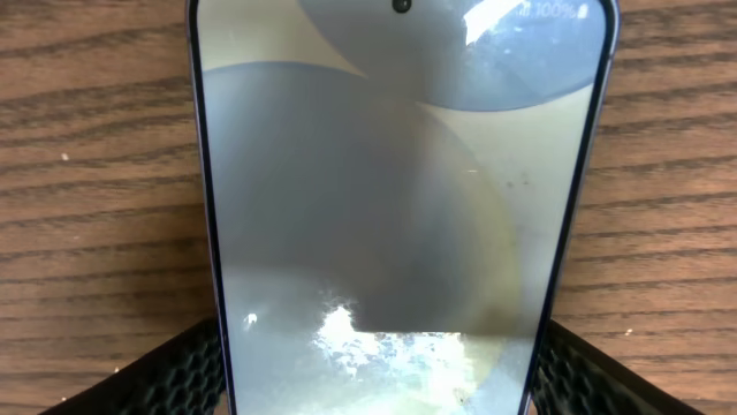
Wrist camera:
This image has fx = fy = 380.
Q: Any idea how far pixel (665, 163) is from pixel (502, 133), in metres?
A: About 0.042 metres apart.
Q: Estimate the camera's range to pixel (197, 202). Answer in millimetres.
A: It's about 84 millimetres away.
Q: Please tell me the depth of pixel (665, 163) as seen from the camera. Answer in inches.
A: 3.2 inches from the camera.
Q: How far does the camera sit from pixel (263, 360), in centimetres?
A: I'd say 8.8 centimetres.
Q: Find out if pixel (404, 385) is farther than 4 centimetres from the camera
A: Yep.
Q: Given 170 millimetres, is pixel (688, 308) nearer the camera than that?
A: Yep.
